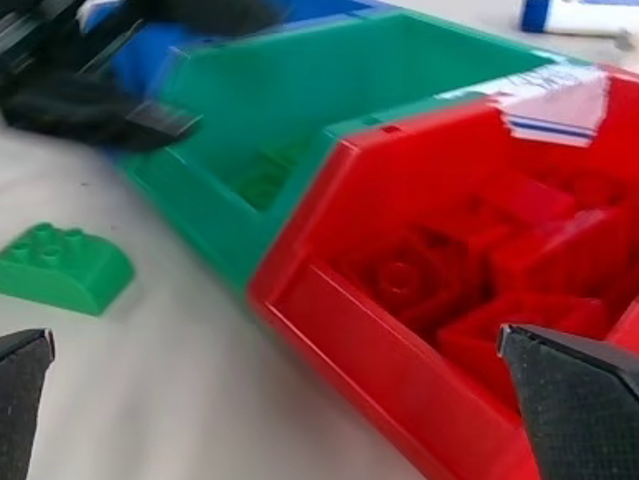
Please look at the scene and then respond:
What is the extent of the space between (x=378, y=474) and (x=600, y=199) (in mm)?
144

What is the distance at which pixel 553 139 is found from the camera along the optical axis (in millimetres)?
283

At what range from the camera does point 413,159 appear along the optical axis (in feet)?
0.78

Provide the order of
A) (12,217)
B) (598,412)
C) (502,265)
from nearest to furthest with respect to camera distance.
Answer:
(598,412) < (502,265) < (12,217)

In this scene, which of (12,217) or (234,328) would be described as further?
(12,217)

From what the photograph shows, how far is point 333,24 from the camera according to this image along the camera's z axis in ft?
1.14

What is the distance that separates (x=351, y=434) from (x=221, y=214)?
0.324ft

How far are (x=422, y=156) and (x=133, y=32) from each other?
0.452 ft

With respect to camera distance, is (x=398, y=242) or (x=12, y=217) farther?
(x=12, y=217)

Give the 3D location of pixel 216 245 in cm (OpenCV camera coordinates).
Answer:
(-4.0, 0.2, 25.4)

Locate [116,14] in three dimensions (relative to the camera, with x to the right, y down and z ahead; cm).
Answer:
(-8.4, -9.4, 27.3)

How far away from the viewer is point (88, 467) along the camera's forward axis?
0.20 m

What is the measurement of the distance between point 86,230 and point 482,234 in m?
0.19

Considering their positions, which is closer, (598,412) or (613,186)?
(598,412)

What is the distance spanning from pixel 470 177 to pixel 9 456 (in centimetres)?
21.3

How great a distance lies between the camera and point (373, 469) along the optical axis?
20.3cm

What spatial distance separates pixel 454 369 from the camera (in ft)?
0.60

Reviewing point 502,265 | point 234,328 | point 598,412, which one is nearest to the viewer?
point 598,412

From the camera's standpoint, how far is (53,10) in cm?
23.9

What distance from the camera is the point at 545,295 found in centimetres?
20.0

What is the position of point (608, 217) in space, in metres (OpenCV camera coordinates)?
(0.101, -0.007, 0.243)

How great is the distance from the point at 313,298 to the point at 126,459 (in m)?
0.08

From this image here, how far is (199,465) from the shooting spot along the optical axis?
204 mm
